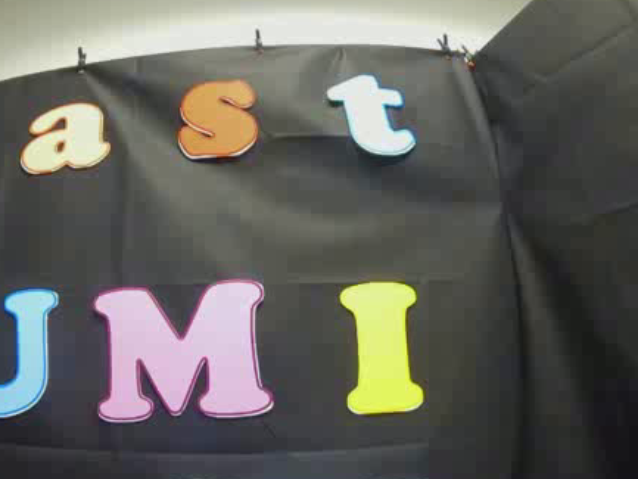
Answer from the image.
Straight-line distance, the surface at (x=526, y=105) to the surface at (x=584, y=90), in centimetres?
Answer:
19.1
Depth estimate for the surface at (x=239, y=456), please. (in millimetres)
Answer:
835
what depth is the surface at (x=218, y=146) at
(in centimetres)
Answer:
111.7
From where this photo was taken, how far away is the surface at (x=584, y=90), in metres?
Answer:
0.914
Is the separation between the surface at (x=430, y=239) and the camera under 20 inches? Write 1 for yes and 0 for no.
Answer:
0
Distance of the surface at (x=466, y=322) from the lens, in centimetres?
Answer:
100.8
